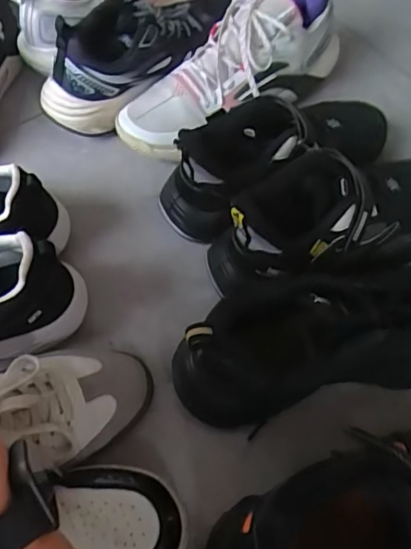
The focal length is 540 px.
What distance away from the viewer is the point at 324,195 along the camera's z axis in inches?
18.59

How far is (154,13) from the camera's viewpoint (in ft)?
2.005

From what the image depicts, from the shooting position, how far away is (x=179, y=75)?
601 mm

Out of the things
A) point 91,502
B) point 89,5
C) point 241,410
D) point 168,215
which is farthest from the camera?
point 89,5

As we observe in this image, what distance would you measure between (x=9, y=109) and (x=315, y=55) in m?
0.376

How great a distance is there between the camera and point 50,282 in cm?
46.2

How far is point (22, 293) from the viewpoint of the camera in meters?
0.447

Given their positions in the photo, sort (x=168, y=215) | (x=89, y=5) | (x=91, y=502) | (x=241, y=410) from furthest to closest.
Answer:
(x=89, y=5), (x=168, y=215), (x=241, y=410), (x=91, y=502)

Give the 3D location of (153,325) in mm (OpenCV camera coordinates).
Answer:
(-51, 50, 524)

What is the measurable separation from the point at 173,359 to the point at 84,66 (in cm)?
31.7

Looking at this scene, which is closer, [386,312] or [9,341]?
[386,312]

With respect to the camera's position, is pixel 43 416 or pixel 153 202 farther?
pixel 153 202

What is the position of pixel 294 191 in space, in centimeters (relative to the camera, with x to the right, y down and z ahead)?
(8.0, -7.4, 48.3)

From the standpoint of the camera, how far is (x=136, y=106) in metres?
0.597

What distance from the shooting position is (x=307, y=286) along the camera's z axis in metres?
0.430

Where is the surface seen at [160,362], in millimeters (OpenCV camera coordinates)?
(-42, 82, 507)

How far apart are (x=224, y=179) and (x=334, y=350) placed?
0.188m

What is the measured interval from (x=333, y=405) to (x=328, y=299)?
116 mm

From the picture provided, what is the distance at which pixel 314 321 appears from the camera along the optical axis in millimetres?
421

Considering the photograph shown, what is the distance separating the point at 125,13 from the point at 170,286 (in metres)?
0.335

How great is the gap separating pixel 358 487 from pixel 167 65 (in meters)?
0.469

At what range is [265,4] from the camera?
576mm

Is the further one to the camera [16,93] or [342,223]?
[16,93]
